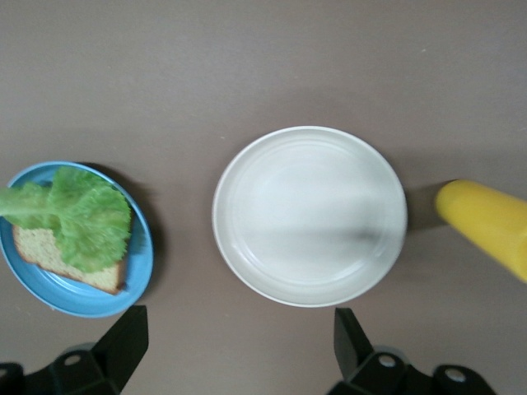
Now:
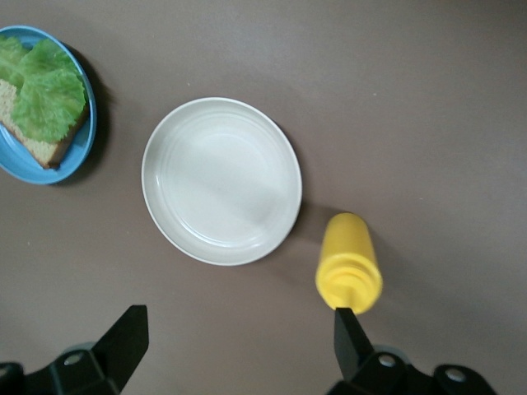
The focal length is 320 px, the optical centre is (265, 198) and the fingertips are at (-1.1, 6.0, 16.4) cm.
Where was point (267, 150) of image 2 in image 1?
[337, 161]
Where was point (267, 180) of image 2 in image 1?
[351, 191]
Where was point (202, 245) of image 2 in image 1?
[315, 289]
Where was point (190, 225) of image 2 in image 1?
[292, 275]
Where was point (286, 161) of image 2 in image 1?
[366, 161]
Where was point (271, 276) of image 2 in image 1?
[398, 285]
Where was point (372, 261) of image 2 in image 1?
out of view
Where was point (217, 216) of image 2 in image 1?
[315, 253]
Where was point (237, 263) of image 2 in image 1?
[364, 290]
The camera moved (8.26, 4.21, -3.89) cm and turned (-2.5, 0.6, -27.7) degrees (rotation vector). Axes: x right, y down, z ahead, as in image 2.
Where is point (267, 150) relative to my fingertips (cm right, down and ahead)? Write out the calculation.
Match in image 1: (337, 161)
Lens distortion: small
With the camera's turn undone = (337, 161) rotated by (2.5, -0.6, 27.7) degrees = (346, 184)
Disparity in x = 346 - 267 = 79 px
Pixels from centre = 346 - 265 = 81 px
Depth = (focal length * move right - pixels from centre * move ahead) / disparity = (320 * 8.26 - 81 * (-3.89)) / 79 = (2643.2 - (-315.09)) / 79 = 2958.29 / 79 = 37.4 cm
Right of the camera = (x - centre x) * depth / focal length = (267 - 265) * 37.4 / 320 = 0.2 cm
Down from the camera = (y - centre y) * depth / focal length = (150 - 198) * 37.4 / 320 = -5.6 cm
Offset = (right, down, depth) - fingertips = (0.2, -5.6, 37.4) - (-1.1, 6.0, 16.4) = (1.3, -11.6, 21.0) cm
Is that point where the fingertips would close? no
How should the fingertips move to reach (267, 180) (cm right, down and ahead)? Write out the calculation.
Match in image 1: (351, 191)
Lens distortion: small
With the camera's turn undone = (351, 191) rotated by (2.5, -0.6, 27.7) degrees = (344, 217)
Disparity in x = 344 - 267 = 77 px
Pixels from centre = 344 - 265 = 79 px
Depth = (focal length * move right - pixels from centre * move ahead) / disparity = (320 * 8.26 - 79 * (-3.89)) / 77 = (2643.2 - (-307.31)) / 77 = 2950.51 / 77 = 38.3 cm
Right of the camera = (x - centre x) * depth / focal length = (267 - 265) * 38.3 / 320 = 0.2 cm
Down from the camera = (y - centre y) * depth / focal length = (180 - 198) * 38.3 / 320 = -2.2 cm
Offset = (right, down, depth) - fingertips = (0.2, -2.2, 38.3) - (-1.1, 6.0, 16.4) = (1.3, -8.2, 21.9) cm
Is that point where the fingertips would close? no
